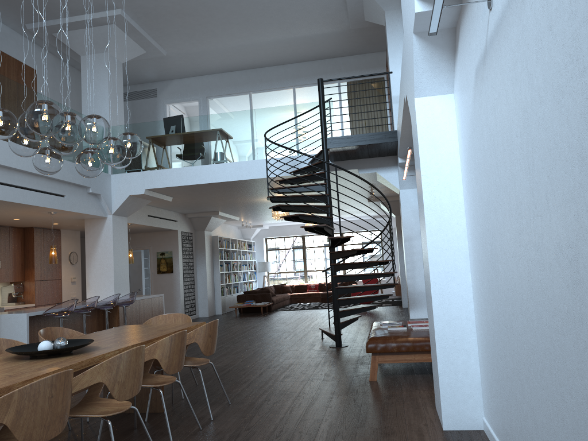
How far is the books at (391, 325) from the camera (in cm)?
646.7
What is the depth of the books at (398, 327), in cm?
619.7
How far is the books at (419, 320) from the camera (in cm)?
675.8
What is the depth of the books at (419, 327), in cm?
612.3
